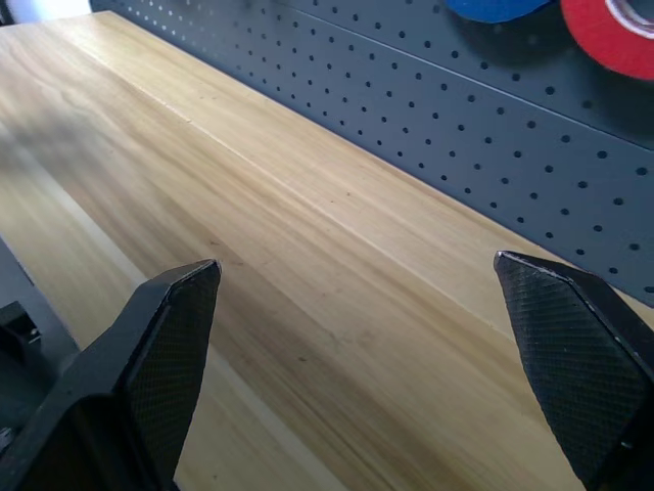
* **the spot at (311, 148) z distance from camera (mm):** 395
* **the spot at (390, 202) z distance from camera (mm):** 343
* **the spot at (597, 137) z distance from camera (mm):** 262
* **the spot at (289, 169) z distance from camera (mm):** 370
